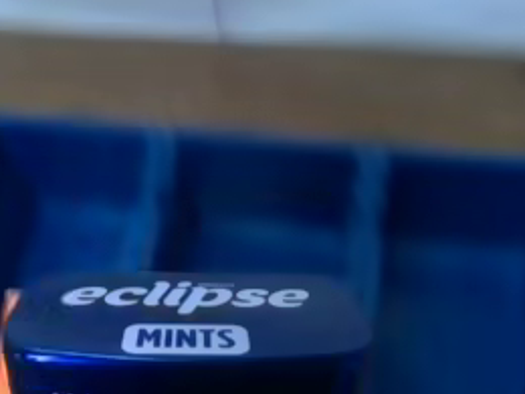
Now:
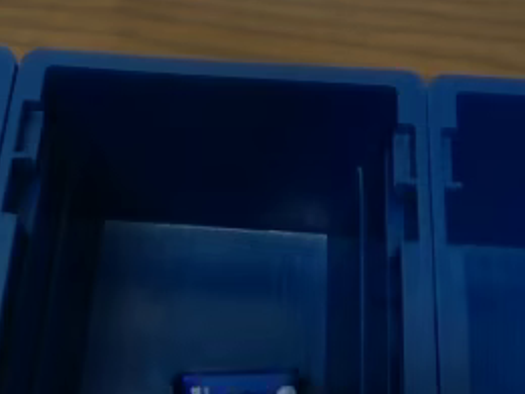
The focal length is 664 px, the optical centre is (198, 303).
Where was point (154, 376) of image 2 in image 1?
hidden
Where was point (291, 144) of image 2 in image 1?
[308, 181]
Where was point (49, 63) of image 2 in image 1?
[180, 137]
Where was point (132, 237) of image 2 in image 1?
[219, 232]
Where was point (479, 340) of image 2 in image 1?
[427, 303]
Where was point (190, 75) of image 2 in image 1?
[252, 145]
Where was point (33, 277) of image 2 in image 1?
[165, 245]
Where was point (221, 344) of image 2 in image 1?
hidden
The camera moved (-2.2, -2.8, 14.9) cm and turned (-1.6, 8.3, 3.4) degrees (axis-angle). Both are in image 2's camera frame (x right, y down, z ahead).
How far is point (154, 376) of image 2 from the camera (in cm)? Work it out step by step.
In image 1: hidden, so can't triangulate
Depth by eye ≈ 21.4 cm
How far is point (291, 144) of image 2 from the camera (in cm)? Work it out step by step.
In image 1: (308, 181)
Lens distortion: small
Corrected for the turn = (308, 181) rotated by (1.6, -8.3, -3.4) degrees = (203, 160)
Disparity in x = 203 - 291 = -88 px
Pixels from centre = 203 - 198 = 5 px
Depth = (focal length × move right - pixels from centre × move ahead) / disparity = (664 × (-2.2) - 5 × 14.9) / (-88) = (-1460.8 - 74.5) / (-88) = -1535.3 / (-88) = 17.4 cm
